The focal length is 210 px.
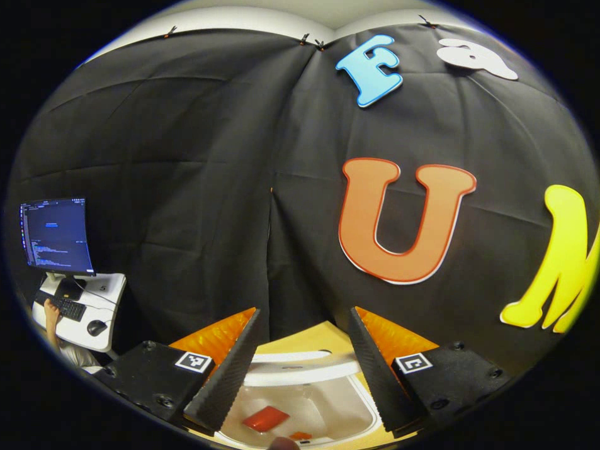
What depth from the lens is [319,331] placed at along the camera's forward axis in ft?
2.117

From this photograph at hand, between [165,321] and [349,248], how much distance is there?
2.858ft

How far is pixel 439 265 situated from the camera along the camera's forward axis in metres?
0.303

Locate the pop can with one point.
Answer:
(266, 418)

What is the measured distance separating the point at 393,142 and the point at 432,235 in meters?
0.246

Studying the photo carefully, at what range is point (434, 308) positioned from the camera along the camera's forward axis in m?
0.301

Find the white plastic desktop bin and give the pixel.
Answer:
(313, 401)

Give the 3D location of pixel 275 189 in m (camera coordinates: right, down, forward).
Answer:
(-0.086, -0.139, 0.684)

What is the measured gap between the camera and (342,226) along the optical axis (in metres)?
0.493

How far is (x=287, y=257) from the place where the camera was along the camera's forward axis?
2.271 feet

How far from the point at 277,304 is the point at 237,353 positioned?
2.384 feet

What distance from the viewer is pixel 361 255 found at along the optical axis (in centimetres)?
44.5

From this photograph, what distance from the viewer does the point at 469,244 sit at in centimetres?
26.0

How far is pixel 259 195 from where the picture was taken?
69.1cm

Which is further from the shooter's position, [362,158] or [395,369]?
[362,158]

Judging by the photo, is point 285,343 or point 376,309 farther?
point 285,343

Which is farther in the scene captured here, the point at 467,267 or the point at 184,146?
the point at 184,146

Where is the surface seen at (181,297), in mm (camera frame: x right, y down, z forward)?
(-490, 329, 671)

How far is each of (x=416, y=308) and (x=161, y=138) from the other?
0.905m
